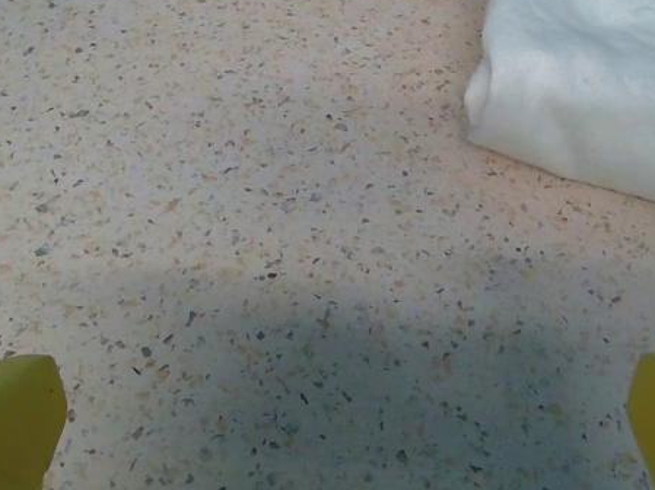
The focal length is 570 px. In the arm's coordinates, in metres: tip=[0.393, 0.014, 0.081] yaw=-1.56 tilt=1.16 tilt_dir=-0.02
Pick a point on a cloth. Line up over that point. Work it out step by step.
Cloth: pixel (641, 67)
Where the gripper would land: (323, 481)
Gap right in the image: about 0.100 m
Gap up in the image: about 0.114 m
Image right, in the arm's axes = (cos(yaw), sin(yaw)) = (cos(-1.56), sin(-1.56)) = (0.011, -1.000)
Image up, in the arm's axes = (-sin(yaw), cos(yaw)) = (1.000, 0.011)
Move = gap right * image right + gap up * image up = 0.100 * (0.011, -1.000) + 0.114 * (1.000, 0.011) = (0.115, -0.099) m
Target = tip + move = (0.393, 0.014) + (0.115, -0.099) = (0.508, -0.085) m
Distance to move = sqrt(0.115^2 + (-0.099)^2) = 0.152 m
Lined up before the move (within 0.02 m)? 0.152 >= 0.02, so no
